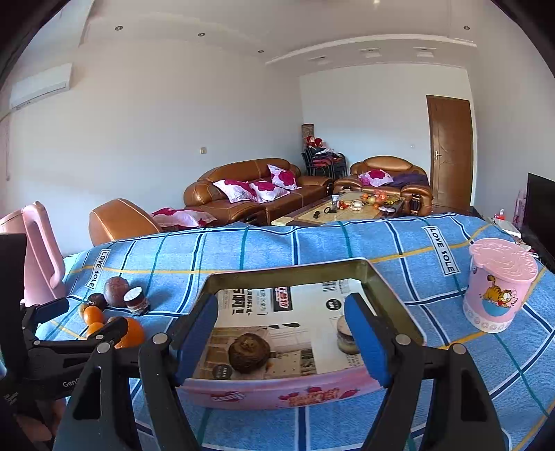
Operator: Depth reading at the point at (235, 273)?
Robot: 0.26 m.
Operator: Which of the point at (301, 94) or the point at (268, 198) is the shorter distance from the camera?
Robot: The point at (268, 198).
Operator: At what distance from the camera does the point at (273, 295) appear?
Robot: 0.27 m.
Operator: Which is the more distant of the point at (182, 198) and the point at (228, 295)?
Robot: The point at (182, 198).
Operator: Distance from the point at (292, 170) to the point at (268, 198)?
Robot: 1.32 m.
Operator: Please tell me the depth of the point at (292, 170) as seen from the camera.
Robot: 3.50 m.
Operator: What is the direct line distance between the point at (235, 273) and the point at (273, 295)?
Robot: 0.06 m.
